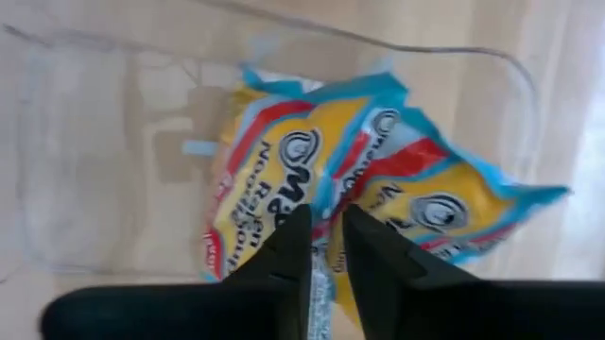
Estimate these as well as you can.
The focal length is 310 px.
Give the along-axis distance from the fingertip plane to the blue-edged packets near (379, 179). 37 millimeters
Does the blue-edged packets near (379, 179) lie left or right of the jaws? right
